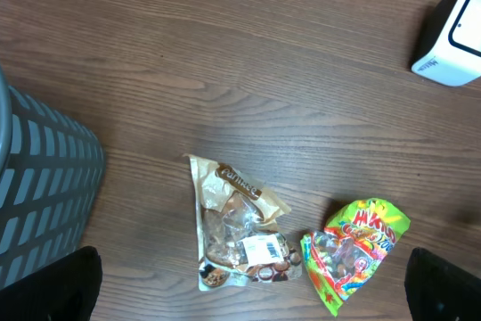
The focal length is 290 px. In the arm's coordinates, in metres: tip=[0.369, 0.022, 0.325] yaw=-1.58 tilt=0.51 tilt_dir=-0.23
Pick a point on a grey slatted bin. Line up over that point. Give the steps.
Grey slatted bin: pixel (33, 154)
Going straight down, the gripper lands at: (222, 194)
Error right in the image ≈ -0.143 m
Error up in the image ≈ 0.042 m
Image right, in the arm's axes = (cos(yaw), sin(yaw)) = (cos(-1.58), sin(-1.58)) = (-0.009, -1.000)
Image up, in the arm's axes = (-sin(yaw), cos(yaw)) = (1.000, -0.009)
Move = error right × image right + error up × image up = -0.143 × (-0.009, -1.000) + 0.042 × (1.000, -0.009) = (0.043, 0.143) m
Target = tip + move = (0.369, 0.022) + (0.043, 0.143) = (0.412, 0.165) m
Distance to move = √(0.043² + 0.143²) = 0.149 m
Lined up to begin with (within 0.02 m)? 0.149 ≥ 0.02, so no
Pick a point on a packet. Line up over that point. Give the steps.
Packet: pixel (346, 250)
Going straight down, the gripper lands at: (222, 194)
Error right in the image ≈ 0.172 m
Error up in the image ≈ -0.075 m
Image right, in the arm's axes = (cos(yaw), sin(yaw)) = (cos(-1.58), sin(-1.58)) = (-0.009, -1.000)
Image up, in the arm's axes = (-sin(yaw), cos(yaw)) = (1.000, -0.009)
Move = error right × image right + error up × image up = 0.172 × (-0.009, -1.000) + (-0.075) × (1.000, -0.009) = (-0.077, -0.171) m
Target = tip + move = (0.369, 0.022) + (-0.077, -0.171) = (0.292, -0.149) m
Distance to move = √((-0.077)² + (-0.171)²) = 0.188 m
Lined up to begin with (within 0.02 m)? 0.188 ≥ 0.02, so no
